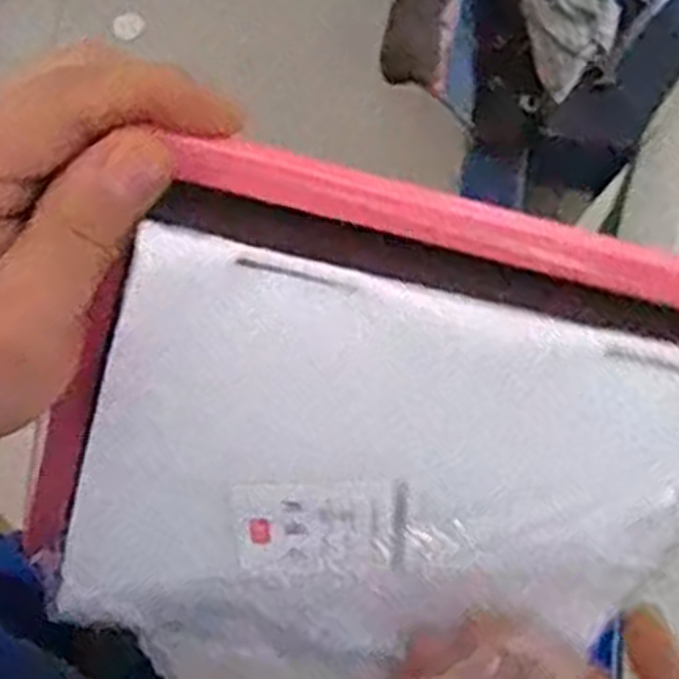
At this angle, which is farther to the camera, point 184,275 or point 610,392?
point 610,392

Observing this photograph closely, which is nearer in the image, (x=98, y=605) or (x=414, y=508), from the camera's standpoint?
(x=414, y=508)

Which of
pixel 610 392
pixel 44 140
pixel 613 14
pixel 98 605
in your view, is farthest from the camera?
pixel 613 14

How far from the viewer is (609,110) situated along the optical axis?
1.342 meters

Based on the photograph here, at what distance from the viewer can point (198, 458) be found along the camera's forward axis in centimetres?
29.5

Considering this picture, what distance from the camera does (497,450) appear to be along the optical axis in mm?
295

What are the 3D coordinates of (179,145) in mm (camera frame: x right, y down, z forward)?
(-39, -47, 259)

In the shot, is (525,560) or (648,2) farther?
(648,2)

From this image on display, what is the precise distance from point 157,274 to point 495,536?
128 mm

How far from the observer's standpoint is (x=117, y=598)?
338 mm

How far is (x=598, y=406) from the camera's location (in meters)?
0.287

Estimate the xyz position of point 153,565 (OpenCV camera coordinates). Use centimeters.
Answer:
(-5.7, 6.9, 32.5)

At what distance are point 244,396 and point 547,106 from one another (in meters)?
1.136

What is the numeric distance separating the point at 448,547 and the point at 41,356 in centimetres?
13.0

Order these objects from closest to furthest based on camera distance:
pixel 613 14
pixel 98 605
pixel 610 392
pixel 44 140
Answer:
pixel 44 140
pixel 610 392
pixel 98 605
pixel 613 14

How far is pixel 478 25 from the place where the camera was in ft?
4.421

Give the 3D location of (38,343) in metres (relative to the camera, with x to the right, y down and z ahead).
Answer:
(-0.076, 0.001, 0.267)

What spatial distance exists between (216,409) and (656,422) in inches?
4.66

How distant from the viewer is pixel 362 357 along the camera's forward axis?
0.909 ft

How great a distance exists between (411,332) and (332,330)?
2.0 centimetres

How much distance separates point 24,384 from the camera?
10.82 inches

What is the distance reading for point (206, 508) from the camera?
30.7 cm

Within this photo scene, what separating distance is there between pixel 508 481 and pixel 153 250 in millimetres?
120
